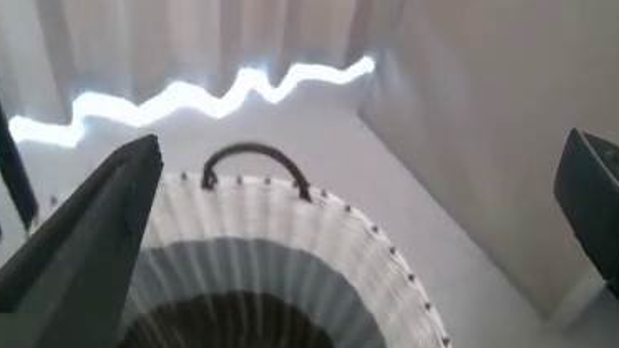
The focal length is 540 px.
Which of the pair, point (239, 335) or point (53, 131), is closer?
point (239, 335)

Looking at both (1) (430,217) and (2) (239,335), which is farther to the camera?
(1) (430,217)

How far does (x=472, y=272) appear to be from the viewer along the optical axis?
51.56 inches

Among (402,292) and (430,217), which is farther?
(430,217)

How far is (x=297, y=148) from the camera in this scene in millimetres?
1468

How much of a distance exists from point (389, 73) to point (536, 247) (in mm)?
623

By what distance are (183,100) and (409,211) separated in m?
0.696

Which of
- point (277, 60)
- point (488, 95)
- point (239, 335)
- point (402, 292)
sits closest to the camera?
point (402, 292)

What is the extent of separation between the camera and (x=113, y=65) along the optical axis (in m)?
1.353

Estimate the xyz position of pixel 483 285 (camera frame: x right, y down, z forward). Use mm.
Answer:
(420, 269, 1291)

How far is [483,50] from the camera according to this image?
1.228 meters

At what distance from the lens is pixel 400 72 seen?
1482 mm

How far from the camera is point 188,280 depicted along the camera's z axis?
895 mm

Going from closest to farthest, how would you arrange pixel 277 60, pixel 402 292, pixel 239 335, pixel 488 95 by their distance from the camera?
pixel 402 292
pixel 239 335
pixel 488 95
pixel 277 60

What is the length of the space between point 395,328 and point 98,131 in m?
0.984

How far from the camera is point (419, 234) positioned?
4.452ft

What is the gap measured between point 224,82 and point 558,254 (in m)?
0.974

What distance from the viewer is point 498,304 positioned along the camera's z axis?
4.142 ft

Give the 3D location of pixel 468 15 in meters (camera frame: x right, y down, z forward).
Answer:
(0.374, -0.372, 1.241)

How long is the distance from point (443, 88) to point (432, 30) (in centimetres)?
15.0

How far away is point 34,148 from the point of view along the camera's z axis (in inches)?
51.23

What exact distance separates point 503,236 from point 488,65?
409mm

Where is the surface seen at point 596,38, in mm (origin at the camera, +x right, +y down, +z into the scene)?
(544, -257, 994)
